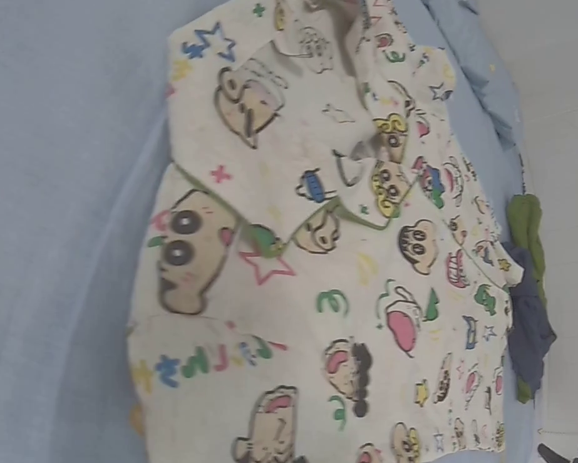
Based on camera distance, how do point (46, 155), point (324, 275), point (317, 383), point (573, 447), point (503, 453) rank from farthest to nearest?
1. point (573, 447)
2. point (503, 453)
3. point (324, 275)
4. point (317, 383)
5. point (46, 155)

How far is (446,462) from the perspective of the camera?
25.1 centimetres

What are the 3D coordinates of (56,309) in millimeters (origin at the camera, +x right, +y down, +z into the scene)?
(-78, 22, 94)

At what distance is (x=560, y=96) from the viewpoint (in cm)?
114.6

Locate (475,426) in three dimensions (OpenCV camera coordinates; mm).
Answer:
(238, 235, 318)

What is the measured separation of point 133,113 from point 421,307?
218 millimetres

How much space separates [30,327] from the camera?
86 millimetres

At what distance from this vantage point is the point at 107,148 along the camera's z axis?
0.399 feet

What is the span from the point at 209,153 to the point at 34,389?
4.22 inches

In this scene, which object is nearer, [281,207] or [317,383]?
[317,383]

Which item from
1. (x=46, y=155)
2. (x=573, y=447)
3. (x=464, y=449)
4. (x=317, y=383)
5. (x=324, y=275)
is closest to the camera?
(x=46, y=155)

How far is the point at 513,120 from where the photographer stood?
0.813m

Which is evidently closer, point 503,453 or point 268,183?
point 268,183

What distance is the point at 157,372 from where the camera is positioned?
0.102 meters

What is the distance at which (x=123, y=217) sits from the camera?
0.391 feet

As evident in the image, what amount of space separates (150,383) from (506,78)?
42.79 inches

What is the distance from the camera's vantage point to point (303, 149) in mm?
182

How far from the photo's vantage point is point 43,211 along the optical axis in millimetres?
100

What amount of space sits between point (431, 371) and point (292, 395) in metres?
0.175

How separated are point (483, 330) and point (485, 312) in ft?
0.081

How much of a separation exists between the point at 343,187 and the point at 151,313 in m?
0.130

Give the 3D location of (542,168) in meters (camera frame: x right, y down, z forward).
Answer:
(0.942, -0.294, 1.051)

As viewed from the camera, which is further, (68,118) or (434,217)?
(434,217)
